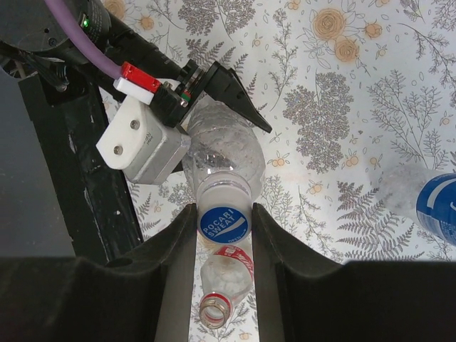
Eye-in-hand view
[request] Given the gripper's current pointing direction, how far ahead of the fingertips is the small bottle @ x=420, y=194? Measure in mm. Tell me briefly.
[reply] To be level with the small bottle @ x=420, y=194, the gripper must still advance 76 millimeters.
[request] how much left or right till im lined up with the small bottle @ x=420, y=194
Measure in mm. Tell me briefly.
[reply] Taken left-right from the claw, the small bottle @ x=420, y=194 is located 186 millimeters right.
